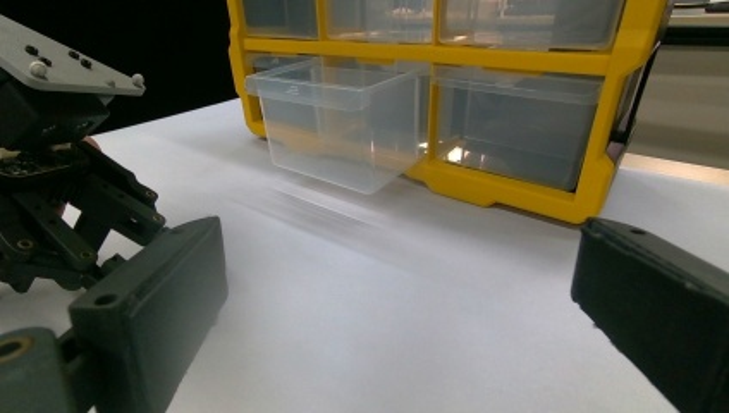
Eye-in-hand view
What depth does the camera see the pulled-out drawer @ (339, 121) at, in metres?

About 0.261 m from the camera.

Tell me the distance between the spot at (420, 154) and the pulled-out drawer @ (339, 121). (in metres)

Just about 0.090 m.

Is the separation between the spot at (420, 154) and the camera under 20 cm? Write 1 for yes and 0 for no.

0

